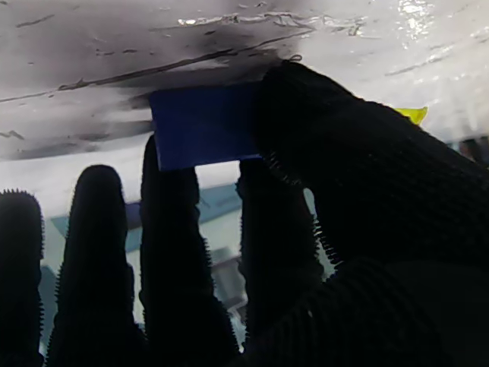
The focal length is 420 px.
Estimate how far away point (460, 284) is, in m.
0.049
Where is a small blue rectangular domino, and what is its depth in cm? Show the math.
Pixel: (203, 124)
Endpoints: (202, 86), (212, 164)
Apparent size = √((212 − 202)² + (164 − 86)²) = 79 px
True size ≈ 2.0 cm
Depth = focal length × true size ÷ apparent size = 420 × 2.0 ÷ 79 = 10.6 cm
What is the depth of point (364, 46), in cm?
10.4
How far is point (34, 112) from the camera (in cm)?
9.8
